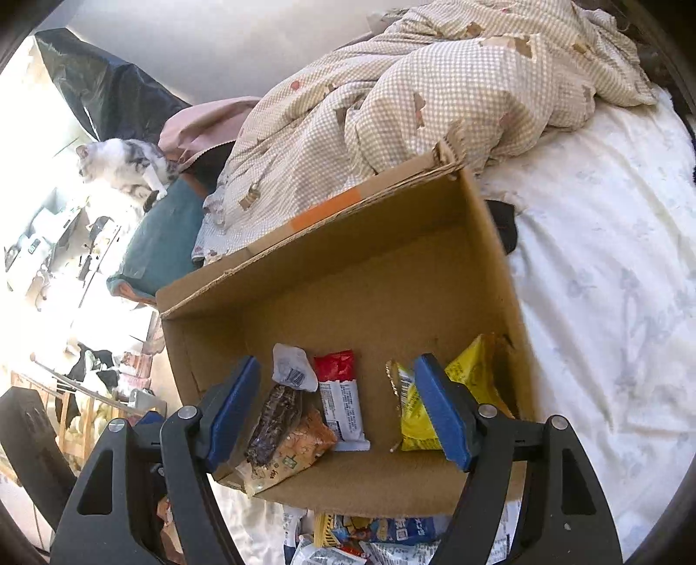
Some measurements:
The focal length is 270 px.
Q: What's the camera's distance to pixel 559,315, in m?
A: 0.169 m
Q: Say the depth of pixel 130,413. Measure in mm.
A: 1103 mm
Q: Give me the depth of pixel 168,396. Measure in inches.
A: 56.7 in
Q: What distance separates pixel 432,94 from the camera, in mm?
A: 240 mm
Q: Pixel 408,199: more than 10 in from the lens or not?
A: no
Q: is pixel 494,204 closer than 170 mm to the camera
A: no
